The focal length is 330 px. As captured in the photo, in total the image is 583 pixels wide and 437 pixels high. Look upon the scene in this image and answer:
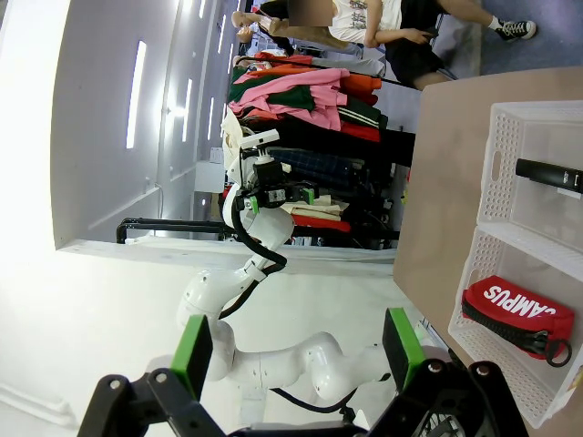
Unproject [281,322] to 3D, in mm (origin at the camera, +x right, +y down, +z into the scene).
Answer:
(-72, 596, 1931)

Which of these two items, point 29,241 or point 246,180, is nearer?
point 246,180

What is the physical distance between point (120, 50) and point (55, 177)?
4.041 feet

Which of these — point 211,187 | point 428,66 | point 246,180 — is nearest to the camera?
point 246,180

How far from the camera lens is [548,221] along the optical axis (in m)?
0.411

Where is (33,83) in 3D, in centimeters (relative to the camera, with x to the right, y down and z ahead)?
(-151.0, -81.6, 136.5)

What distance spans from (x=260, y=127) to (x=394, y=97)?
167.4cm

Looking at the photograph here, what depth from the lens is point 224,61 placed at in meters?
5.389

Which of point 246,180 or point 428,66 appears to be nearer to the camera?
point 246,180

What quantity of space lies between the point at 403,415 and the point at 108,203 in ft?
9.229

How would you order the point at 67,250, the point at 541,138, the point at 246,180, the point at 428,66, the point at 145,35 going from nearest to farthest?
the point at 541,138 → the point at 246,180 → the point at 428,66 → the point at 67,250 → the point at 145,35

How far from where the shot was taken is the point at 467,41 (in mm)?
1684

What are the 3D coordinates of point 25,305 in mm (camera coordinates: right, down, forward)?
(-1723, 529, 1588)

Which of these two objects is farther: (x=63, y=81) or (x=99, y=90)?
(x=99, y=90)

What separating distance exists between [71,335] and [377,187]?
2735 millimetres

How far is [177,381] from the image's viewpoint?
89mm

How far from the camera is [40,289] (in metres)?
1.601

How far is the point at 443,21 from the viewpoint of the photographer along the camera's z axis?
6.357 feet

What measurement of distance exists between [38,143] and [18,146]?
0.148 m

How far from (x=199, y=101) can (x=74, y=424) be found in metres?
4.418

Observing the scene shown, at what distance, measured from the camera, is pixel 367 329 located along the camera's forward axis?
2064 millimetres

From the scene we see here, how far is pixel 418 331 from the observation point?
1.028m

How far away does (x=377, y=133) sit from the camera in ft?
5.788
